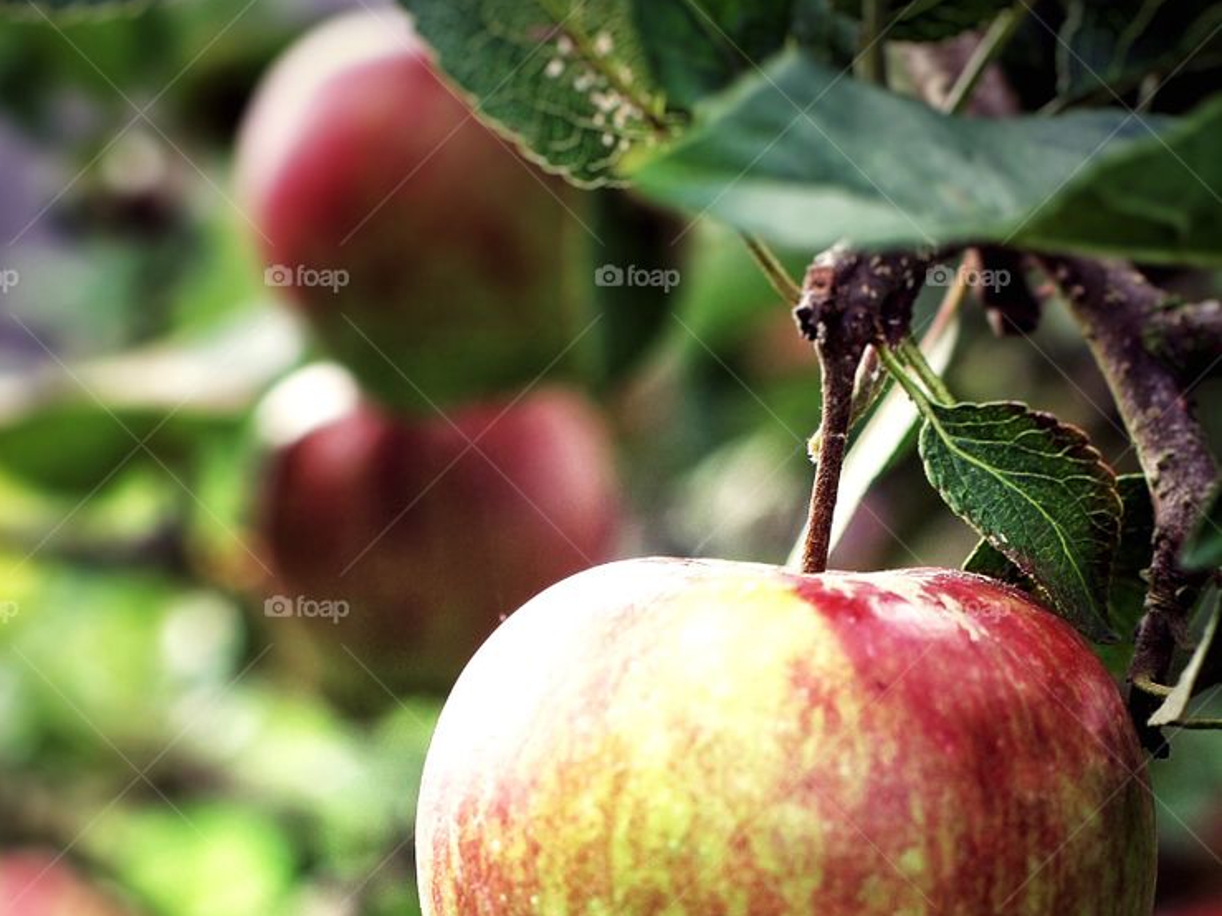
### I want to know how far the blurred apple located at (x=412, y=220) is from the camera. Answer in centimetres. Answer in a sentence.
Along the camera's viewing axis, the blurred apple located at (x=412, y=220) is 50 centimetres out.

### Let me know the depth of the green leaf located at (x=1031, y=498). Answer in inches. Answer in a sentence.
The green leaf located at (x=1031, y=498) appears at a camera distance of 11 inches.

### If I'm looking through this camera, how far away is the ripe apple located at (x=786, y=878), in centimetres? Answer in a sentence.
Looking through the camera, the ripe apple located at (x=786, y=878) is about 26 centimetres away.

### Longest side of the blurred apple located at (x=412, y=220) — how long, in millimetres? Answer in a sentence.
The maximum extent of the blurred apple located at (x=412, y=220) is roughly 74 millimetres.

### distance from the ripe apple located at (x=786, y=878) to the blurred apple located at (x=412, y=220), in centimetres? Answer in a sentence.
The distance separating the ripe apple located at (x=786, y=878) and the blurred apple located at (x=412, y=220) is roughly 27 centimetres.

